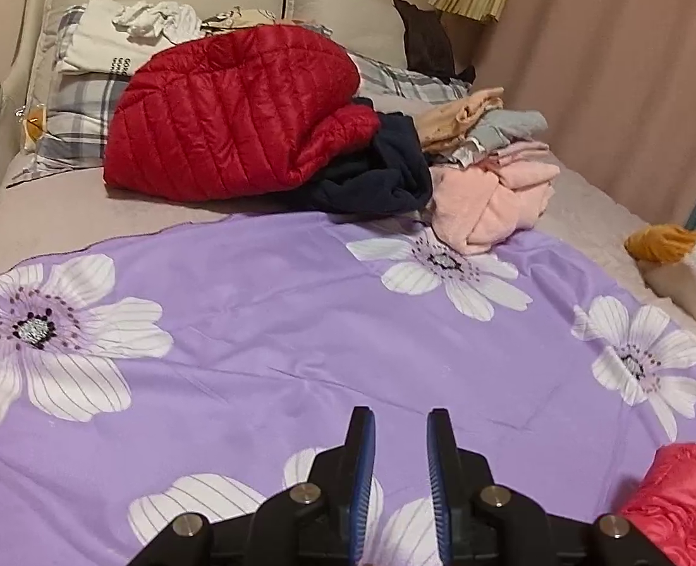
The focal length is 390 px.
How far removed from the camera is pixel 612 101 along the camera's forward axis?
0.977 metres

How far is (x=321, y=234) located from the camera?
19.36 inches

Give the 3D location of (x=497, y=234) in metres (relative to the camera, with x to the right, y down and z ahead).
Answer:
(0.222, -0.077, 0.550)

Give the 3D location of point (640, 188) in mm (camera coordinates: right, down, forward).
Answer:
(932, -341, 981)

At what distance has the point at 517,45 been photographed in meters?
1.178

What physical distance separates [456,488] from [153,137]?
504 mm

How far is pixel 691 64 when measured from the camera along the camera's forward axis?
0.712 meters

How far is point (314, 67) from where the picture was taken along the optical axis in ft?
1.519

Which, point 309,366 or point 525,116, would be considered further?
point 525,116

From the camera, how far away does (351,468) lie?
8.5cm

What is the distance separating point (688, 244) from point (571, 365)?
0.312m

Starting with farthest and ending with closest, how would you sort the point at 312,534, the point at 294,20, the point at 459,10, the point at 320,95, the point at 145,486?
1. the point at 459,10
2. the point at 294,20
3. the point at 320,95
4. the point at 145,486
5. the point at 312,534

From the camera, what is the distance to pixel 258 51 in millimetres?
426

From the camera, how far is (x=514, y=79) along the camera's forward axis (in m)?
1.230

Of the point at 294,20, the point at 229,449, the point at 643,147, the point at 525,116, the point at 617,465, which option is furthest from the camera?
the point at 643,147

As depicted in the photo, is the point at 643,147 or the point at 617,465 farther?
the point at 643,147

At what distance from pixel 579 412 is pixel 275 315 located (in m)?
0.298

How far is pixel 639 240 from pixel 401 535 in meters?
0.696

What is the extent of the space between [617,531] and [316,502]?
0.209 feet

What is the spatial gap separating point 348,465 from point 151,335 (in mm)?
252

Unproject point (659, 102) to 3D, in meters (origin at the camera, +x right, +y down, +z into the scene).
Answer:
(0.955, -0.629, 0.848)

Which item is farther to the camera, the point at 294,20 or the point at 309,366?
the point at 294,20

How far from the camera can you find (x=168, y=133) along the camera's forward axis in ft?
1.403
